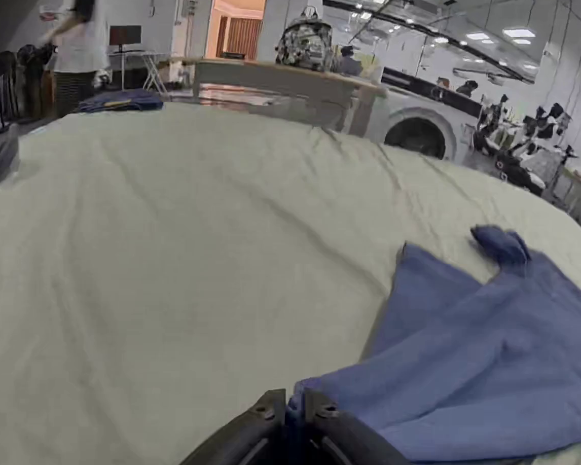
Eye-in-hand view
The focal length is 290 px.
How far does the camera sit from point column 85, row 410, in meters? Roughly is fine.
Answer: 0.14 m.
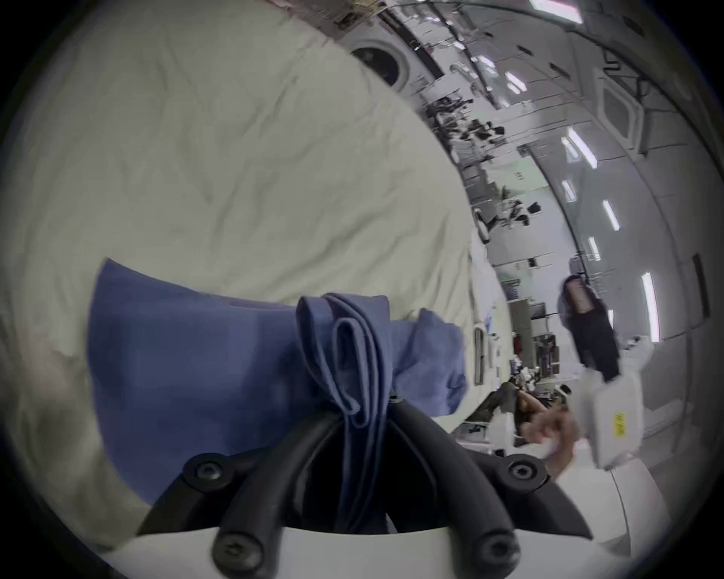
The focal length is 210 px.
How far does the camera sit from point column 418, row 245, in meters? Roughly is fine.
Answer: 0.36 m.
